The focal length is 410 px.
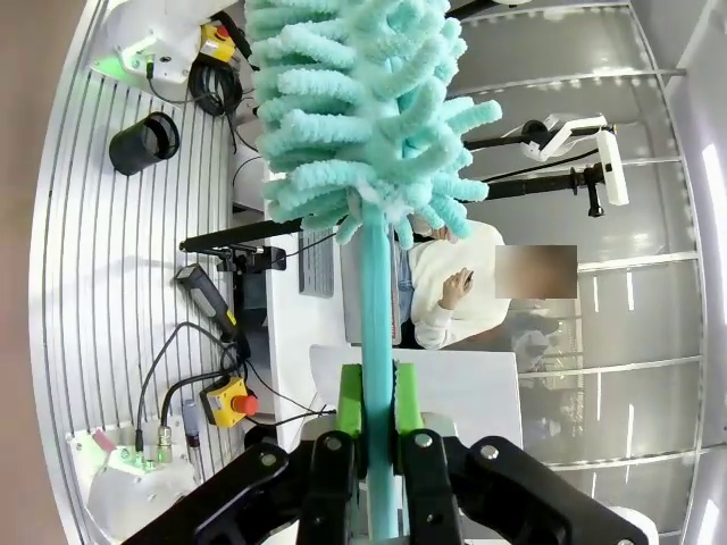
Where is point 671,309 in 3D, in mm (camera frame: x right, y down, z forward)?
(1771, 111, 1966)

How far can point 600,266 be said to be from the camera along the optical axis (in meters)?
2.207

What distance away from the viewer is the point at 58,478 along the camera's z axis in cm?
40.7

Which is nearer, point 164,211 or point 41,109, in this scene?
point 41,109

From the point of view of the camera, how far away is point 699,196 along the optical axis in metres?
1.906

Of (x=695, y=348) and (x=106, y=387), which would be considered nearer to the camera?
(x=106, y=387)

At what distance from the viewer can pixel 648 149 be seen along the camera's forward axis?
2.221 metres

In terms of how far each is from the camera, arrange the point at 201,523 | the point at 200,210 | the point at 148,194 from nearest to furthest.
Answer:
the point at 201,523
the point at 148,194
the point at 200,210

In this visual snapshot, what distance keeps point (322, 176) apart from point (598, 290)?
2.479 meters

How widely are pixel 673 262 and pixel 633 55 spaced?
1.641 m

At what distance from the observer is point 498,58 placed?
2739 mm

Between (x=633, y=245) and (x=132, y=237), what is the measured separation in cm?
253.8

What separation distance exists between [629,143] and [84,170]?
2.948 m

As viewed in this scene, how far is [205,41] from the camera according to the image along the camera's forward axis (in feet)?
2.449

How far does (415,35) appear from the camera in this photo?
0.105 meters

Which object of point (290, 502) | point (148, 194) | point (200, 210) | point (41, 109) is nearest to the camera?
point (290, 502)

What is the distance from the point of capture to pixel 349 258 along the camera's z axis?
1190mm

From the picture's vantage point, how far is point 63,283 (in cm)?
49.5

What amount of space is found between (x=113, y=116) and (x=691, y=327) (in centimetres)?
274.4

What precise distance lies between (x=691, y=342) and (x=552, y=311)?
35.88 inches

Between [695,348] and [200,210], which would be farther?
[695,348]

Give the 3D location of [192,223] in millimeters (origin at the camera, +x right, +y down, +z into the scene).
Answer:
(-372, -140, 792)

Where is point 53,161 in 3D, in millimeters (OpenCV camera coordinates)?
(-506, -205, 492)
